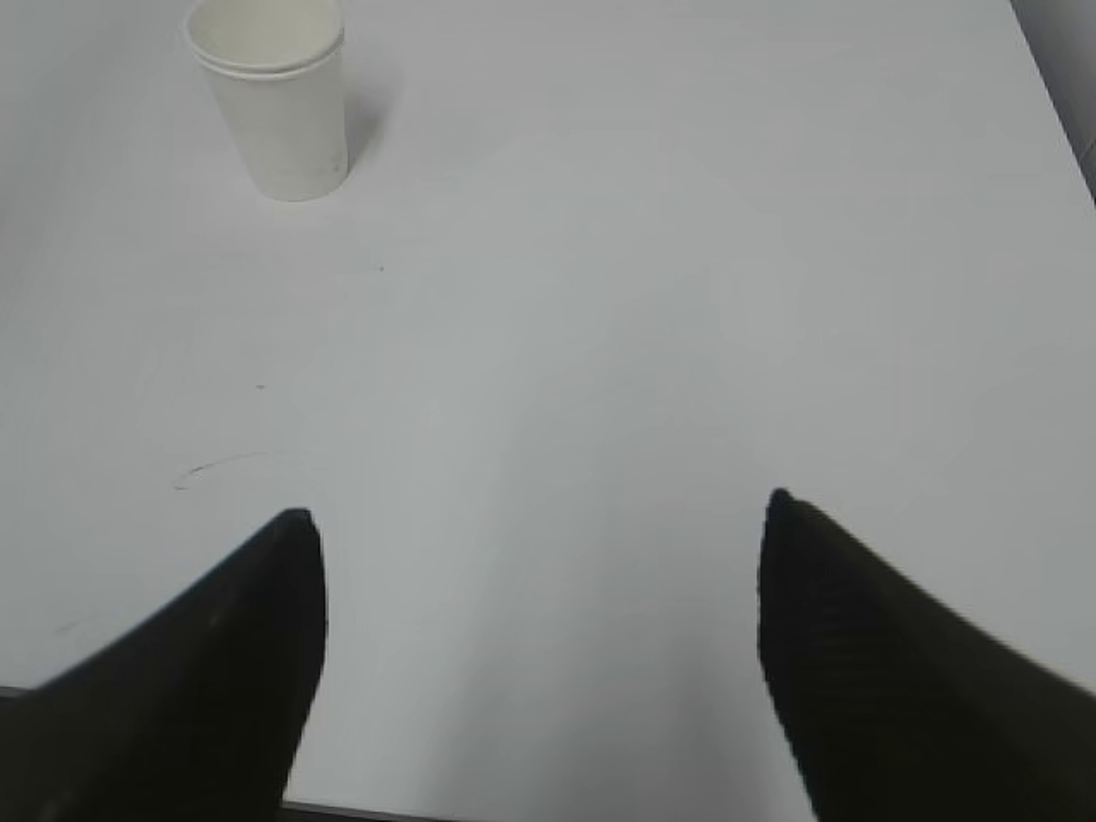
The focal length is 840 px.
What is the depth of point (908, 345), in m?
0.42
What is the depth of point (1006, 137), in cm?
52.3
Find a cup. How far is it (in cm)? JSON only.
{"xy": [274, 95], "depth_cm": 40.0}
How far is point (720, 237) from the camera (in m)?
0.46
